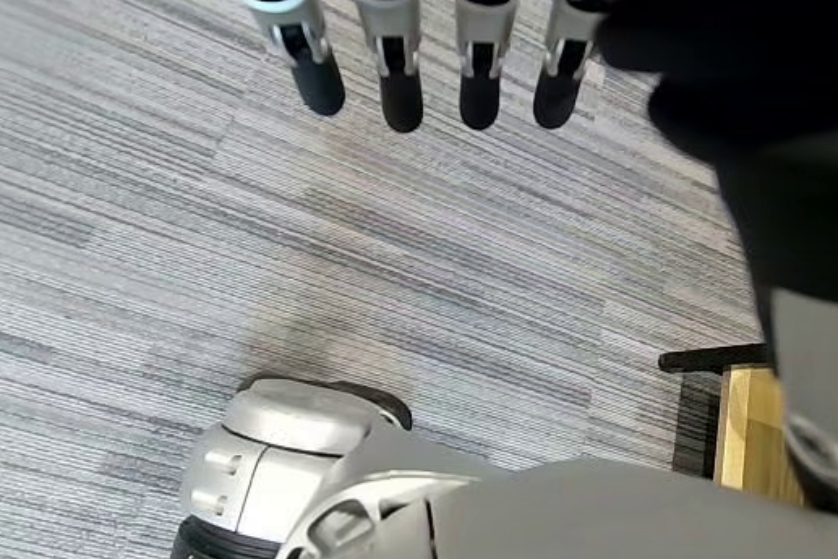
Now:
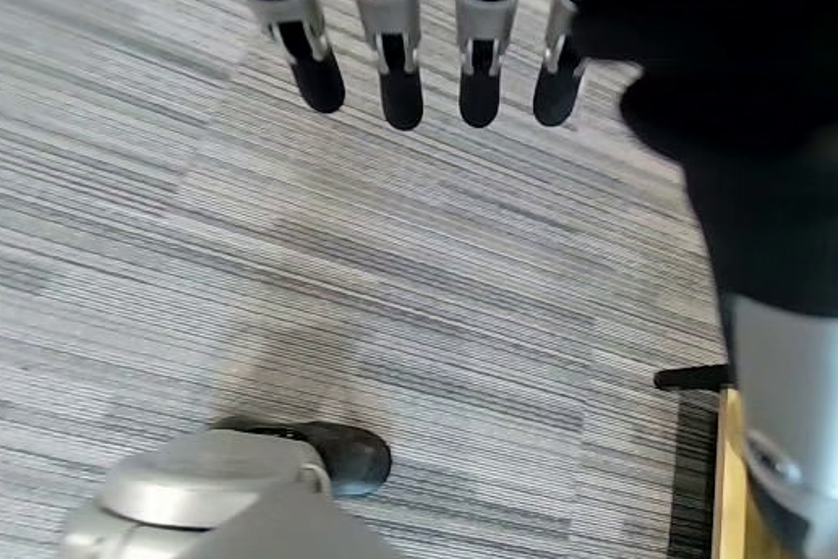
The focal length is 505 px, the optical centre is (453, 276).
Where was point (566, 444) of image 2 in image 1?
[574, 417]
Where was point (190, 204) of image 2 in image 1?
[226, 170]
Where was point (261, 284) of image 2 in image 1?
[292, 250]
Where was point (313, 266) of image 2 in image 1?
[341, 235]
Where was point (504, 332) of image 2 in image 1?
[520, 309]
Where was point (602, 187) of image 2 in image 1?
[616, 175]
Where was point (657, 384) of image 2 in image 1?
[661, 366]
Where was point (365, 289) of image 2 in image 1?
[389, 260]
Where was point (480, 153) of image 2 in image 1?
[501, 136]
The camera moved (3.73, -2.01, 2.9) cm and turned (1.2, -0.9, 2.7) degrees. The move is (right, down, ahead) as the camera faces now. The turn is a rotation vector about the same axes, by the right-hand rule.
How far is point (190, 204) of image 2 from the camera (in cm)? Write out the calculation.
Match in image 1: (226, 170)
Lens distortion: small
Without the rotation = (226, 170) rotated by (-1.2, 0.9, -2.7) degrees = (232, 192)
Parallax in x = 232 - 190 = 42 px
Pixels from centre = 232 - 453 = -221 px
Depth = (focal length * move right - pixels from centre * move ahead) / parallax = (505 * 3.73 - (-221) * 2.9) / 42 = (1883.65 - (-640.9)) / 42 = 2524.55 / 42 = 60.1 cm
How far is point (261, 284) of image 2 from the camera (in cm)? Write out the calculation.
Match in image 1: (292, 250)
Lens distortion: small
Without the rotation = (292, 250) rotated by (-1.2, 0.9, -2.7) degrees = (300, 268)
Parallax in x = 300 - 261 = 39 px
Pixels from centre = 300 - 453 = -153 px
Depth = (focal length * move right - pixels from centre * move ahead) / parallax = (505 * 3.73 - (-153) * 2.9) / 39 = (1883.65 - (-443.7)) / 39 = 2327.35 / 39 = 59.7 cm
